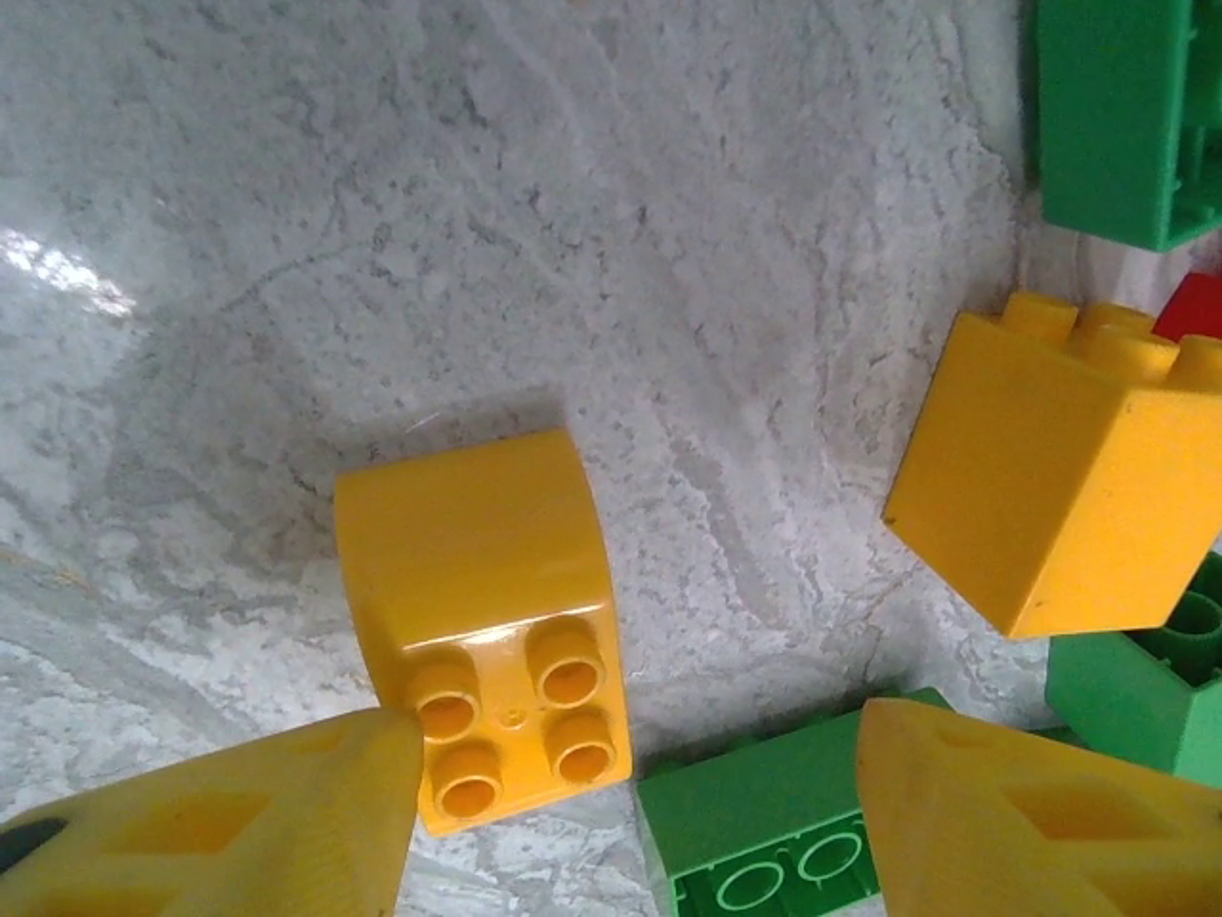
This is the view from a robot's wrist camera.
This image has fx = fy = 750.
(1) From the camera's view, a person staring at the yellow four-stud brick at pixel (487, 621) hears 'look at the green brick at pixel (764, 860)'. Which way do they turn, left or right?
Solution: Right.
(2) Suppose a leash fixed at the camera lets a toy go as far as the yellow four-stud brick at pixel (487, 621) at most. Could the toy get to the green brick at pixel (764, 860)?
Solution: No.
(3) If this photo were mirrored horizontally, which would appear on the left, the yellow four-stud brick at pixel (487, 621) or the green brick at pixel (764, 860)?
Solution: The green brick.
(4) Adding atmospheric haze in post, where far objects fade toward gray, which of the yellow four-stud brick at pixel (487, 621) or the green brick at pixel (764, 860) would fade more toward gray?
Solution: The green brick.
